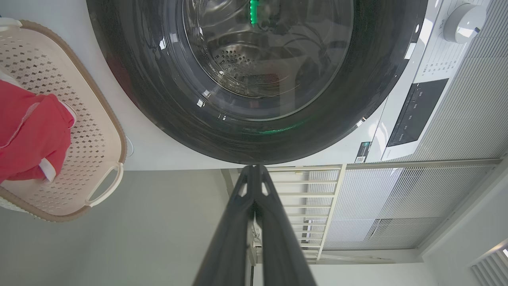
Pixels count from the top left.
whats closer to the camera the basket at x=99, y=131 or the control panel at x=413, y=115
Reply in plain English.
The basket at x=99, y=131 and the control panel at x=413, y=115 differ in depth, and the closer of them is the control panel.
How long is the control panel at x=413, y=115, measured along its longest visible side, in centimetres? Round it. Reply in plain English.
The span of the control panel at x=413, y=115 along its longest direction is 13 centimeters.
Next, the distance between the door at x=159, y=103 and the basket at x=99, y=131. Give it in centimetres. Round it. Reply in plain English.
A straight line from the door at x=159, y=103 to the basket at x=99, y=131 would be 18 centimeters long.
